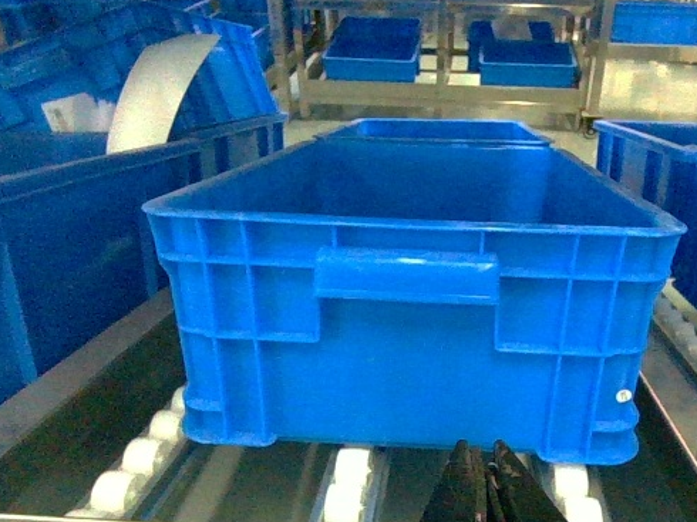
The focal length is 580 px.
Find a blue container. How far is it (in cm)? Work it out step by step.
Pixel: (386, 303)
Endpoints: (173, 284), (650, 309)
Size in pixels = √((650 - 173)² + (309 - 284)²) = 478 px
True size ≈ 28.5 cm
Distance from the camera = focal length × true size / size in pixels = 580 × 28.5 / 478 = 34.6 cm
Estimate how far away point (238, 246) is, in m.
0.327
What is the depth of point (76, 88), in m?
0.730
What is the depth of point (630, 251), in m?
0.319
